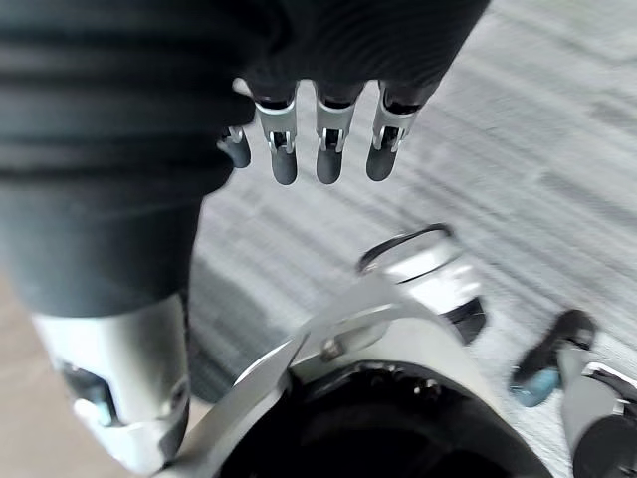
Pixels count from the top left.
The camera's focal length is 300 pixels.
how far away is the spot at x=251, y=277 from the camera in this shot
0.745 m.
Range to the spot at x=595, y=138?
About 0.568 m from the camera.
From the camera's point of view, which is nearer: the carpet floor at pixel x=557, y=109 or the spot at x=122, y=359?
I'd say the spot at x=122, y=359.
